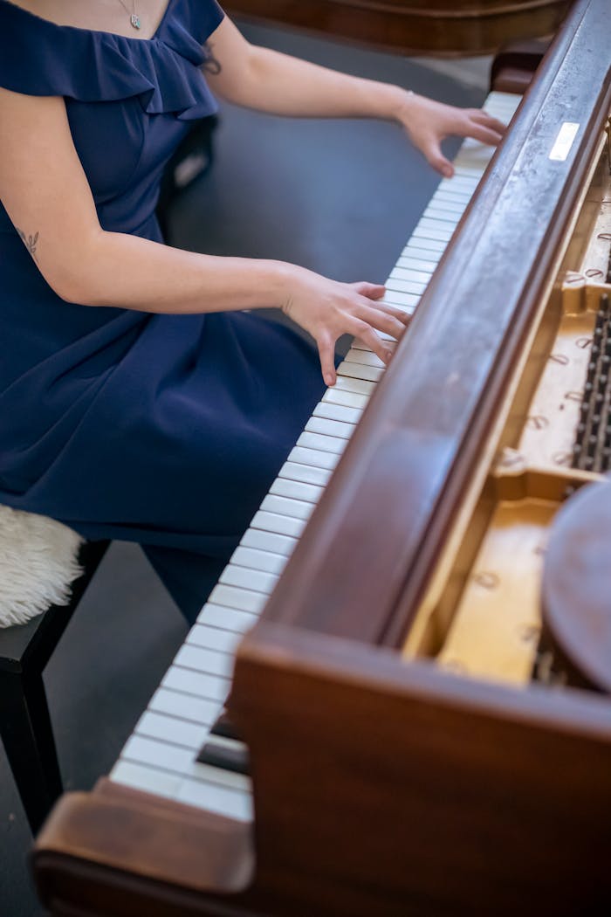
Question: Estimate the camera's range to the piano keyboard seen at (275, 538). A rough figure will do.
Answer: Roughly 200 cm

